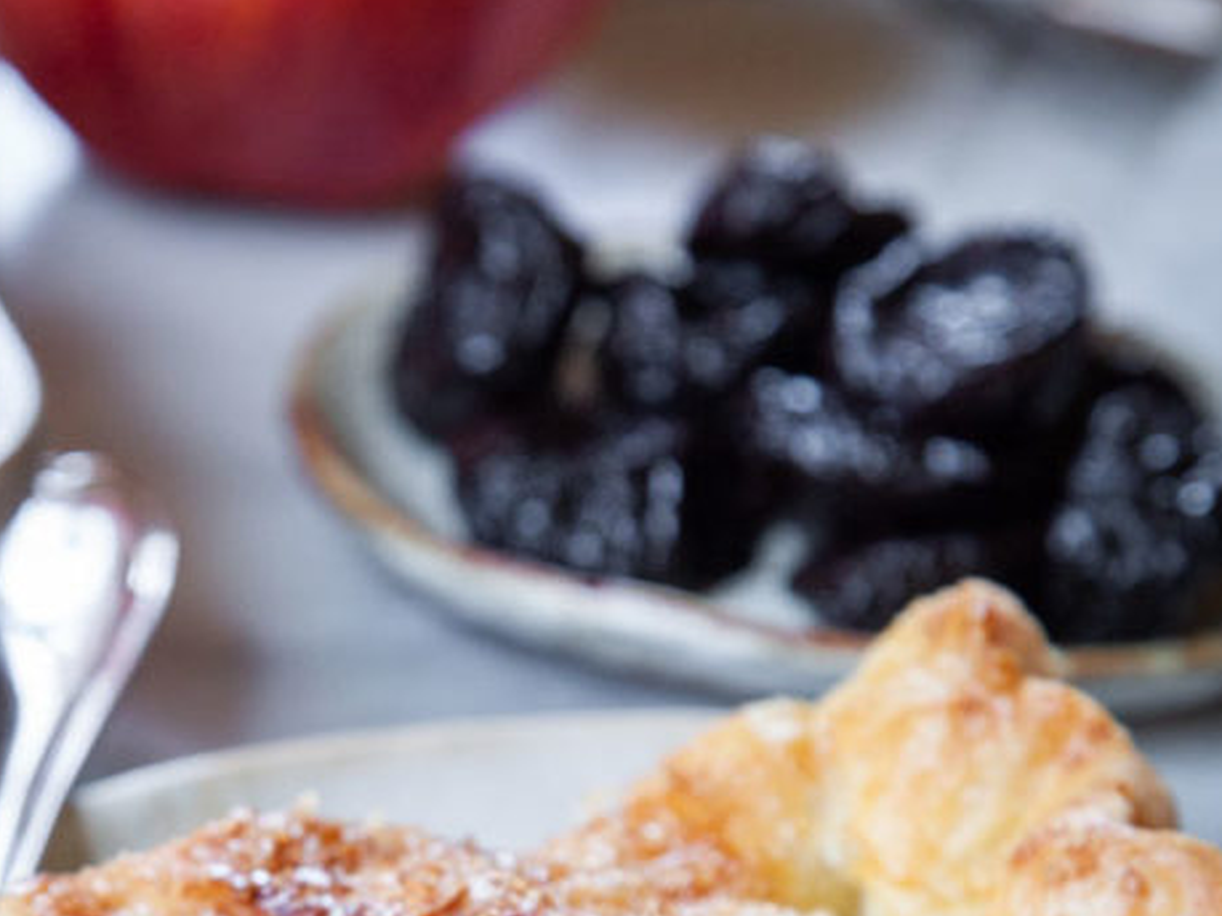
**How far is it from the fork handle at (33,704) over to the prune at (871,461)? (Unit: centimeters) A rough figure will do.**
9

